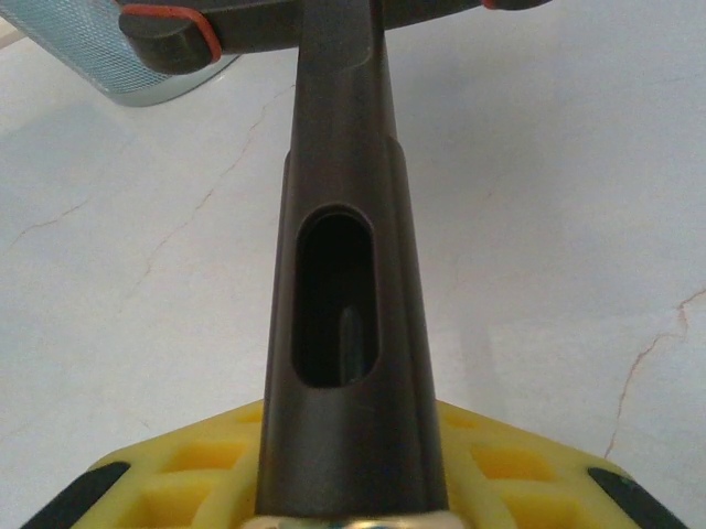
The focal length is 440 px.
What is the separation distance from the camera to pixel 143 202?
12.26 inches

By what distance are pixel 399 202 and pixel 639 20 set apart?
0.784ft

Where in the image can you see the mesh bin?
(99,55)

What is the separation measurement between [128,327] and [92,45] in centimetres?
19.0

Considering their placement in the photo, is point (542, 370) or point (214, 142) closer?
point (542, 370)

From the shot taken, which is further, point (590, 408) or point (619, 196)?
point (619, 196)

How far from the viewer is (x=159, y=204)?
0.997ft

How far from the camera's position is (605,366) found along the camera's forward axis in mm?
167

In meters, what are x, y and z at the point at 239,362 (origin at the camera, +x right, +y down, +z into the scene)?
(-0.059, 0.051, 0.228)

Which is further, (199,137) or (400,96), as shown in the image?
(199,137)

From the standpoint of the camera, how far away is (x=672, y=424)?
6.01 inches

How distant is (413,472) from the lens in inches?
1.95

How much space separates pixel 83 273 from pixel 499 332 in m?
0.281

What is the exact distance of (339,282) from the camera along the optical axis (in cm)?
6.5

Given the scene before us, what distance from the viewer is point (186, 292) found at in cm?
26.2

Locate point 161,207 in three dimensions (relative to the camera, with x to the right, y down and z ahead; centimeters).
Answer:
(-13.2, -4.0, 30.1)

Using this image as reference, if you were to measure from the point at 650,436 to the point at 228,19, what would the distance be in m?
0.191

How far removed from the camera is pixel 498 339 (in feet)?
0.608
